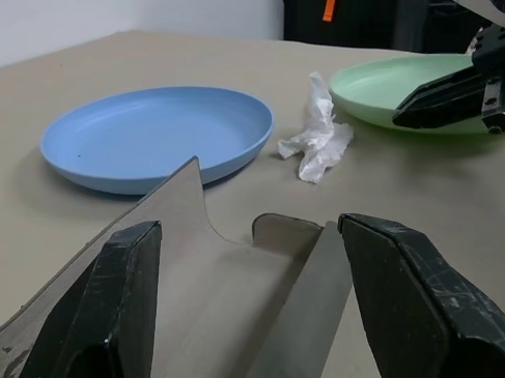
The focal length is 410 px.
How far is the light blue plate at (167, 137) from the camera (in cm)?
32.3
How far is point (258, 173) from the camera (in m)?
0.30
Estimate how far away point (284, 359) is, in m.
0.13
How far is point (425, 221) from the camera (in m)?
0.24
